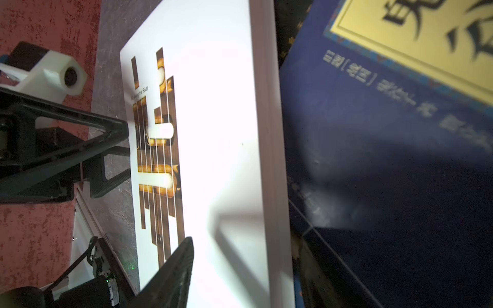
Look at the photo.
how far do the fingers have to go forward to get to the cover located at (x=213, y=133) -> 0.032m
What is the distance between the camera and the navy book located at (x=373, y=160)? -> 0.071m
Can you see if the cover located at (x=213, y=133) is left of the fingertips? -> yep
